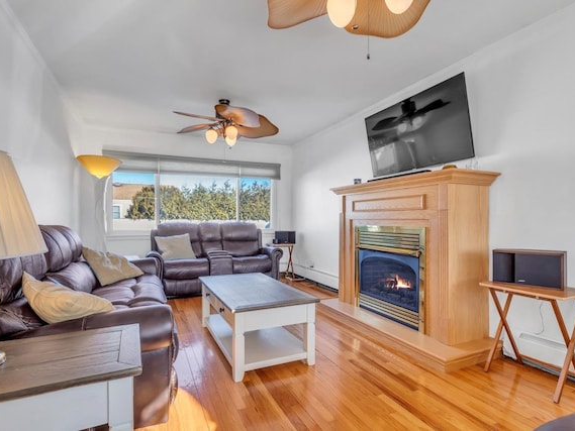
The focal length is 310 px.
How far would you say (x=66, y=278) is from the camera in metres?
2.17

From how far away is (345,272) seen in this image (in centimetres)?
367

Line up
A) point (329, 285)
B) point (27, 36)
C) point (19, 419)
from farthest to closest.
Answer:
point (329, 285) > point (27, 36) > point (19, 419)

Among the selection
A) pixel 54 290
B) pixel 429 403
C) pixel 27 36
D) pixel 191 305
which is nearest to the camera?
pixel 54 290

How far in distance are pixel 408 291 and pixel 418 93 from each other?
1864 mm

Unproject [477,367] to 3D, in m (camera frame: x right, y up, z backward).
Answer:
(1.37, -1.10, -2.29)

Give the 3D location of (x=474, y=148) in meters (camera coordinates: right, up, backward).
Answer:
(1.59, 0.57, -2.69)

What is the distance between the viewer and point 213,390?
6.41ft

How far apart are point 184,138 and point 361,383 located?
4442mm

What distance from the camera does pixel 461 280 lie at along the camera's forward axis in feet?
8.13

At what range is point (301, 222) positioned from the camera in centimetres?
555

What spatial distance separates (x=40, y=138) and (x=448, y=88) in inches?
140

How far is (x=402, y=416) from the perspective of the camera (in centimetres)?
172

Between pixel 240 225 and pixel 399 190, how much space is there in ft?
9.83

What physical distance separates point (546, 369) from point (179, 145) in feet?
16.8

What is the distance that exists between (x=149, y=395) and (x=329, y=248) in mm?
3427

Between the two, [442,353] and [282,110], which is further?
[282,110]

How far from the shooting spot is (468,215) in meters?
2.50

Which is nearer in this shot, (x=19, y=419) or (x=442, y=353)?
(x=19, y=419)

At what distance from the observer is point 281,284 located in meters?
2.81

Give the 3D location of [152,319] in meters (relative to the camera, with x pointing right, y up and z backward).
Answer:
(-0.67, -0.51, -1.53)

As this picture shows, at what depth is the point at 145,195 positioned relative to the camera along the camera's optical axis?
502 cm

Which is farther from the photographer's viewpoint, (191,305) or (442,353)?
(191,305)
